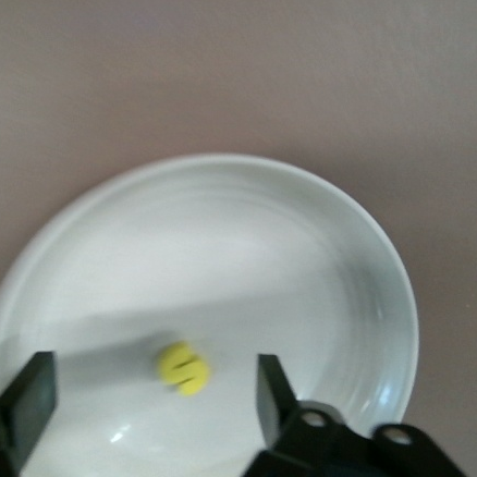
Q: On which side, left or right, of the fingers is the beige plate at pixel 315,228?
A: Right
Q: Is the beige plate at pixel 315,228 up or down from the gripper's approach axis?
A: Up
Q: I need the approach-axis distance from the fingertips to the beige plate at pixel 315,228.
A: 36 mm
